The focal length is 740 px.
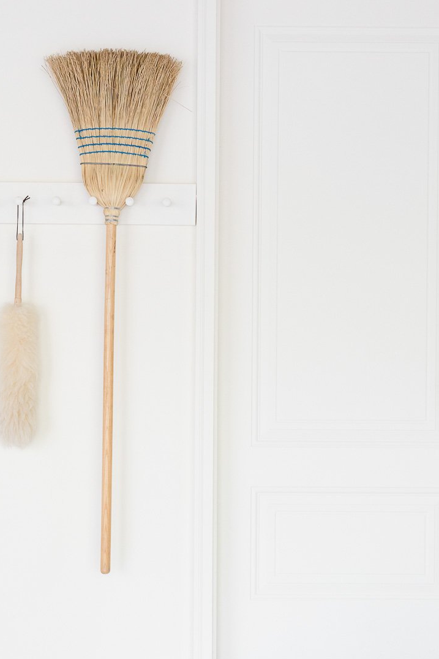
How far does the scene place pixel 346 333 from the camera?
2.07 meters

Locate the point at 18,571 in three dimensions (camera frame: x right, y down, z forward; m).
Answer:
(-0.54, 0.65, 1.93)

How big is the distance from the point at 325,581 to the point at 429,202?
108cm

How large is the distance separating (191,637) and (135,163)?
4.11ft

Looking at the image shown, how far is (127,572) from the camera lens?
1.95 m

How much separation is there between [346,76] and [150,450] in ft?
3.75

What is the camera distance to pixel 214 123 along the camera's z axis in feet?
6.47

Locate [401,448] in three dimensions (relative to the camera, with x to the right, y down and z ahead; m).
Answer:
(0.50, 0.33, 2.07)

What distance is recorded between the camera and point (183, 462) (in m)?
1.97

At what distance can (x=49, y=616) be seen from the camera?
1.93 meters

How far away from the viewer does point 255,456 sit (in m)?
2.05

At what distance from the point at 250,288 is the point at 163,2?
0.77 m

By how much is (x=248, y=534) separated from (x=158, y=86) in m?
1.22

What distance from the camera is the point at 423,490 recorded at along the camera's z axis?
207 centimetres

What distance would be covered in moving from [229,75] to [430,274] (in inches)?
30.3

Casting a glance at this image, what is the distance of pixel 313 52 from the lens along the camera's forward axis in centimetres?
208

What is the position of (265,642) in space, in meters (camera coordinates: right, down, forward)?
(0.13, 0.87, 2.03)

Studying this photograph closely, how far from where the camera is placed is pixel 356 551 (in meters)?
2.05
